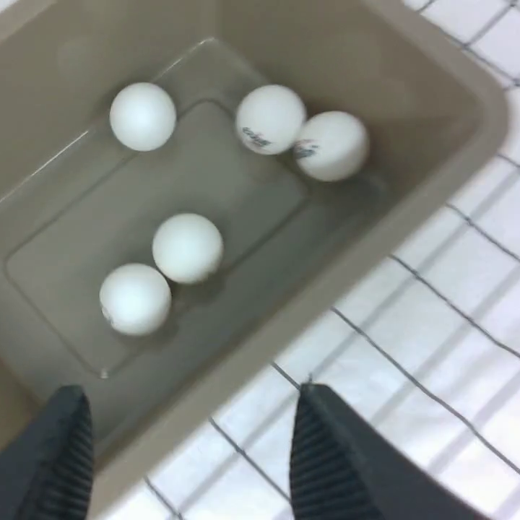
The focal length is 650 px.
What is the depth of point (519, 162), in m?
0.39
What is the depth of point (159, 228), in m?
0.36
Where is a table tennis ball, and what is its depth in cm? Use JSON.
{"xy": [271, 109], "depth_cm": 36.3}
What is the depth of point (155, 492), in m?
0.34
